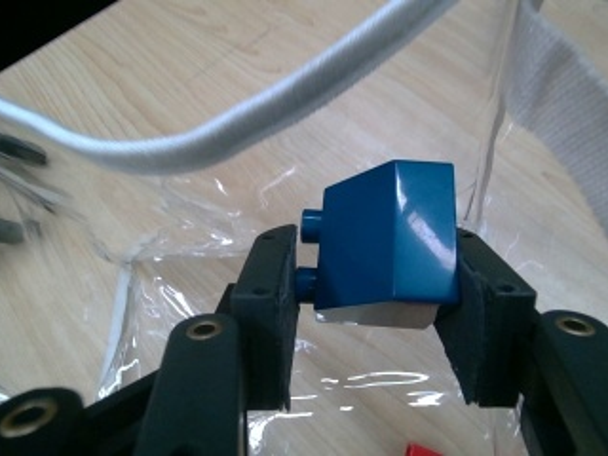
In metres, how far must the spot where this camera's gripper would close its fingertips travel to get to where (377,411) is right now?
0.155

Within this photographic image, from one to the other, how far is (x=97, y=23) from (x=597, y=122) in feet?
1.503

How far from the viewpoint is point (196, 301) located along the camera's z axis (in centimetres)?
27.6

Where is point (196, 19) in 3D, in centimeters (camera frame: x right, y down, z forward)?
(-10.3, -20.0, 40.2)

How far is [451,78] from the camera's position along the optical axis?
0.326 metres

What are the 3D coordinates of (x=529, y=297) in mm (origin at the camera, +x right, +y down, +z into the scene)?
(38, 12, 68)

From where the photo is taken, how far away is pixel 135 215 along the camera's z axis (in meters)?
0.314

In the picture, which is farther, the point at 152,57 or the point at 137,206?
the point at 152,57

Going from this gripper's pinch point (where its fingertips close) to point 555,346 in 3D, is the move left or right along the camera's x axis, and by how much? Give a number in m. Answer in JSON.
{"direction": "right", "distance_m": 0.022}

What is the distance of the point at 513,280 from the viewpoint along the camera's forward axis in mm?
73

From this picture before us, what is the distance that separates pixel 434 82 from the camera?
0.327 m

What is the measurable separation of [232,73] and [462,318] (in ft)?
1.100

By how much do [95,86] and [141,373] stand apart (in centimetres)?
26.4

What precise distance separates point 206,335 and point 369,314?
0.039 metres

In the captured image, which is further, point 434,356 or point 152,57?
point 152,57

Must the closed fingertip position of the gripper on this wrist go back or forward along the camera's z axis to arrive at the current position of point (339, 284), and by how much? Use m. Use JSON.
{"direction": "back", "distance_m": 0.019}

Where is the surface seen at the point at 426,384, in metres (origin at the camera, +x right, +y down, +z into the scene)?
(0.070, 0.090, 0.232)

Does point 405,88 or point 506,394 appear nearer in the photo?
point 506,394

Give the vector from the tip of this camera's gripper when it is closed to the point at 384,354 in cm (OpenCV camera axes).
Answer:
(3.3, 6.9, 13.1)

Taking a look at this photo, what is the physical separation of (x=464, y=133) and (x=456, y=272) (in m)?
0.248

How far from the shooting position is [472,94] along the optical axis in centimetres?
31.7

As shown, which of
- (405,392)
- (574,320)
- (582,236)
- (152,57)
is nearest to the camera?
(574,320)

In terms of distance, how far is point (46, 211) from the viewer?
0.329 m

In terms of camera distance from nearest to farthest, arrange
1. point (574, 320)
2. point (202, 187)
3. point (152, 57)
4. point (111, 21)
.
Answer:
point (574, 320) → point (202, 187) → point (152, 57) → point (111, 21)

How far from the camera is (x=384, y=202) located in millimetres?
90

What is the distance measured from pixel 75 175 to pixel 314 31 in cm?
23.8

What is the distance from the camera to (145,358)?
0.265 m
